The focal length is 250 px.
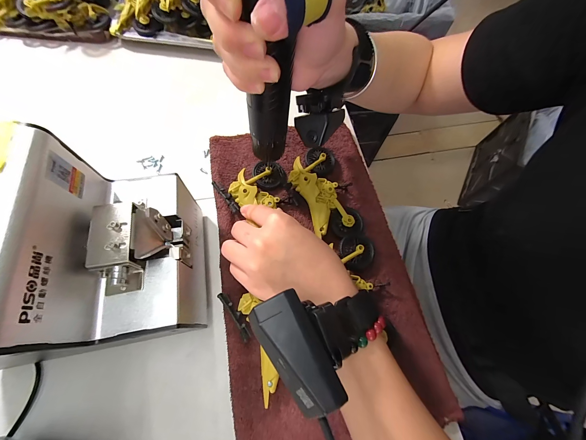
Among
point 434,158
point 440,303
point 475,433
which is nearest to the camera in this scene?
point 440,303

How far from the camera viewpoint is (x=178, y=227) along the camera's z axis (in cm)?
20.6

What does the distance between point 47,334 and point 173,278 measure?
73mm

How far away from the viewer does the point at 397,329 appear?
0.243 metres

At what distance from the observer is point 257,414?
0.693ft

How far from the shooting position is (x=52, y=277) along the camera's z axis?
0.514 ft

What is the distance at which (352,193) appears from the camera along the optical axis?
0.991 feet

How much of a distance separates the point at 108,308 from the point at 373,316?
18.9 centimetres

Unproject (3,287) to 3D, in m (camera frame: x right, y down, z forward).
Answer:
(-0.139, 0.032, 0.118)

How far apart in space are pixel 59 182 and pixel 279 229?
5.75 inches

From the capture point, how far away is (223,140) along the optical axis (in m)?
0.319

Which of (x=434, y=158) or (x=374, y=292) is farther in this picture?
(x=434, y=158)

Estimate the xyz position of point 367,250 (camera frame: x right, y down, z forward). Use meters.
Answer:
(0.079, 0.033, 0.263)

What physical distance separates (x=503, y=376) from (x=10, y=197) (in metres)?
0.496

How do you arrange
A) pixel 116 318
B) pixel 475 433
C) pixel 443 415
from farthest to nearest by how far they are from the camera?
pixel 475 433, pixel 443 415, pixel 116 318

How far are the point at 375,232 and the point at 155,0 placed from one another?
448 mm

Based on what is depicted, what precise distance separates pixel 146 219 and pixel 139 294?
54 millimetres

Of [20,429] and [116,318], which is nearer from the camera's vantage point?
[116,318]

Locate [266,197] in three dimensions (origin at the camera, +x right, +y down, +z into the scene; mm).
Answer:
(-30, -26, 278)

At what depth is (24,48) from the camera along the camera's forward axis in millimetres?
377

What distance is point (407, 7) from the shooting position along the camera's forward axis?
0.778 meters

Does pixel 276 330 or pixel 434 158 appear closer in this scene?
pixel 276 330

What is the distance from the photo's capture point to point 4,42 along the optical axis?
0.374 meters
